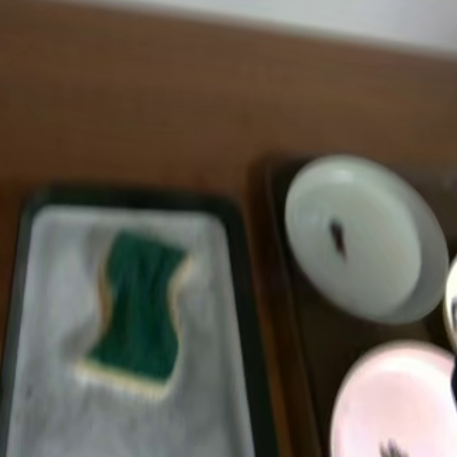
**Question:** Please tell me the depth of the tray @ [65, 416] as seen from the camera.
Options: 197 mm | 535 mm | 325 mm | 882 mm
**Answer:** 325 mm

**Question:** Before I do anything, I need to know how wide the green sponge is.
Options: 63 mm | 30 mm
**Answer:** 63 mm

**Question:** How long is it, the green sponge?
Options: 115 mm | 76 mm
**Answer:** 115 mm

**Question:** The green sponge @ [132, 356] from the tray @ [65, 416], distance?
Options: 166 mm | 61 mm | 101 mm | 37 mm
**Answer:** 61 mm

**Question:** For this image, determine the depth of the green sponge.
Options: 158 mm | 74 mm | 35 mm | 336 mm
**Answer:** 336 mm

